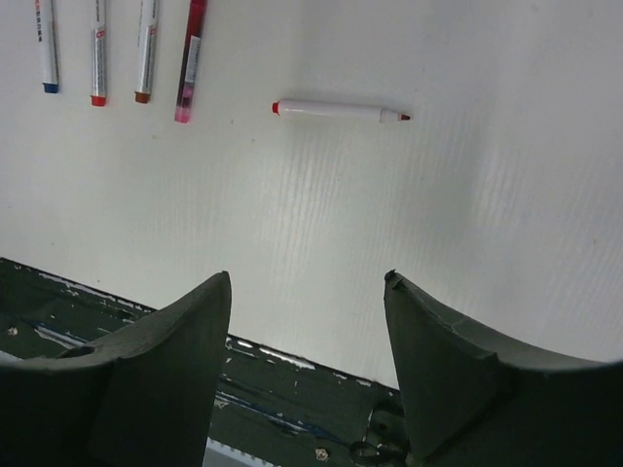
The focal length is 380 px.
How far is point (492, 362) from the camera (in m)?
0.065
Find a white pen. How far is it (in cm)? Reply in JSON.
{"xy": [286, 106], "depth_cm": 24.6}
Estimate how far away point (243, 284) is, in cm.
30.1
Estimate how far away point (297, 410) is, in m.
0.313
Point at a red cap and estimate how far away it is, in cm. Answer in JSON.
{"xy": [98, 101], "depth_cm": 29.1}
